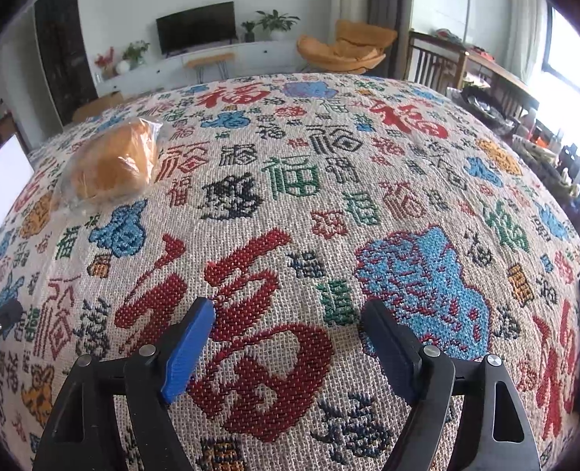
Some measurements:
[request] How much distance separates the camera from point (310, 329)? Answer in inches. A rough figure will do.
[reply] 4 in.
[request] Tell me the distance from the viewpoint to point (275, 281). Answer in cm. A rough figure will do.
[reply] 13 cm.
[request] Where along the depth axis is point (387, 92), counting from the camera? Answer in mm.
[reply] 355 mm.
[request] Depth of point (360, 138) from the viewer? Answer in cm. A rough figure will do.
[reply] 23 cm.
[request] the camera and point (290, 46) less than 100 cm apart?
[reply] No.
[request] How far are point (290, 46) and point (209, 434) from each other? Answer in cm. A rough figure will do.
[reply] 276 cm.
